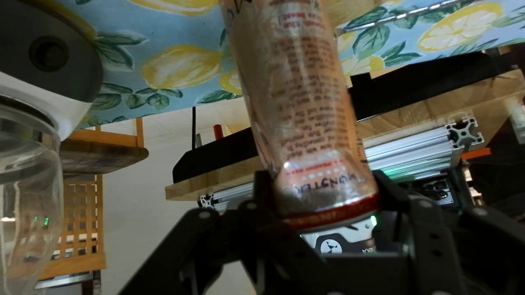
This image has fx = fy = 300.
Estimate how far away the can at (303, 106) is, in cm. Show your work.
Real size ~ 5.1 cm
Edge pixels: (250, 121), (348, 94)
Size in the image = sqrt((348 - 250)**2 + (121 - 94)**2) = 102 px
Depth = focal length * real size / size in the image = 300 * 5.1 / 102 = 15.0 cm
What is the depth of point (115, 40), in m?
0.239
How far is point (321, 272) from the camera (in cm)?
7.7
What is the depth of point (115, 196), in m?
2.463
